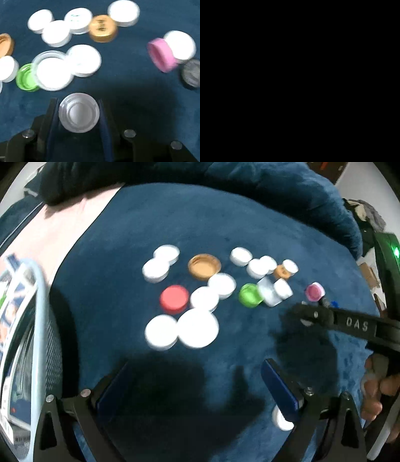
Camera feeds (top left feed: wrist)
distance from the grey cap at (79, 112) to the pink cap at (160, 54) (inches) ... 3
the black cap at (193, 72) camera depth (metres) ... 0.13
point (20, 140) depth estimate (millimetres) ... 71
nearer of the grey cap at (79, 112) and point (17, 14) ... grey cap at (79, 112)
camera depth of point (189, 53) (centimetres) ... 13
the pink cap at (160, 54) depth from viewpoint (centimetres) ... 13
